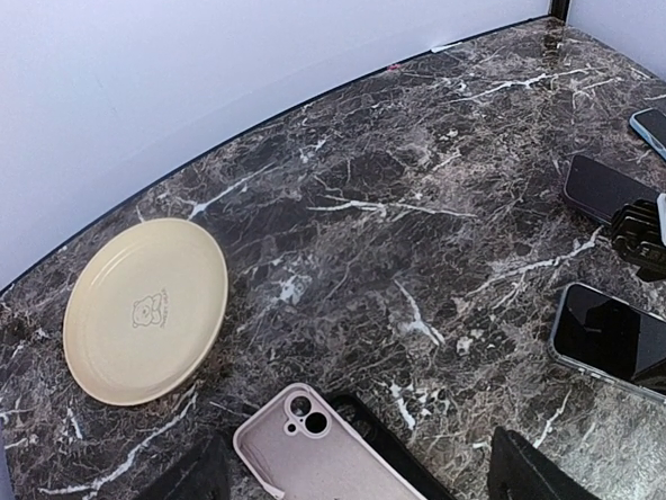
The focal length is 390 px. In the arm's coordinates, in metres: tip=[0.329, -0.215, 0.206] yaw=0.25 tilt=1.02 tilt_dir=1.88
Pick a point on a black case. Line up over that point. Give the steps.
Black case: at (403, 456)
Spot straight below the gripper: (386, 474)
Offset right in the picture ≈ 0.013 m
Offset up in the picture ≈ 0.013 m
Picture right, in the arm's axes = (cos(yaw), sin(yaw)) = (cos(0.25), sin(0.25)) = (0.969, 0.247)
Picture up, in the arm's axes = (-sin(yaw), cos(yaw)) = (-0.247, 0.969)
Move = offset right × picture right + offset up × picture up = 0.013 × (0.969, 0.247) + 0.013 × (-0.247, 0.969) = (0.009, 0.016) m
New position = tip + move = (0.329, -0.215) + (0.009, 0.016) = (0.338, -0.199) m
Length of the move = √(0.009² + 0.016²) = 0.018 m
Lined up before the move (within 0.02 m)? 0.018 < 0.02, so yes
